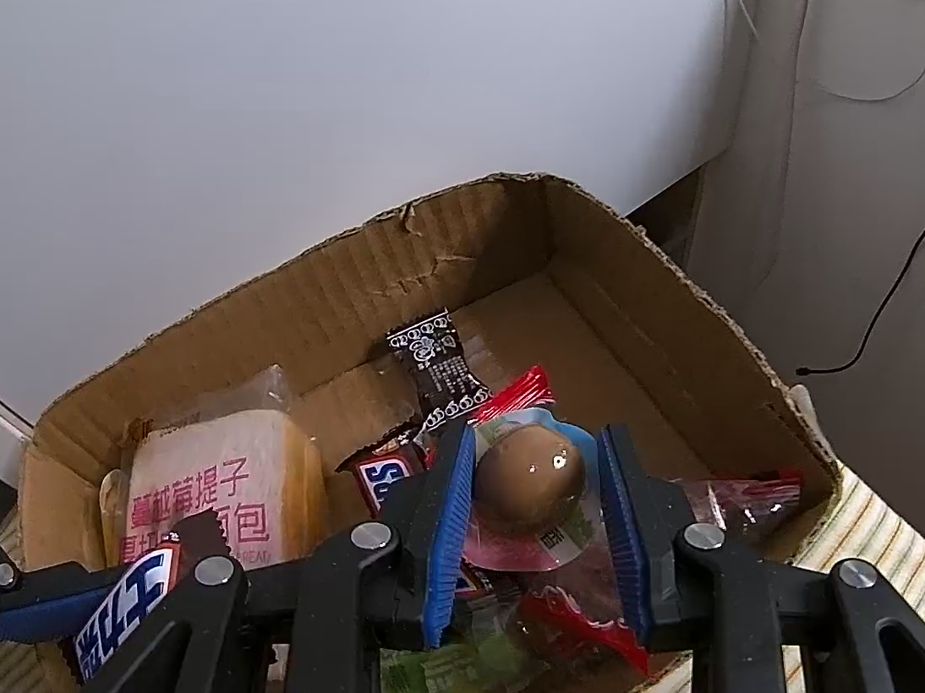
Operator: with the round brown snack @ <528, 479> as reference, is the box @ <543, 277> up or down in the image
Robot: Up.
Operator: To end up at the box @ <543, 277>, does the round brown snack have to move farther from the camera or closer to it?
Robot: Farther.
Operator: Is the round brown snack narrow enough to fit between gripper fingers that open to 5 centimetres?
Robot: Yes.
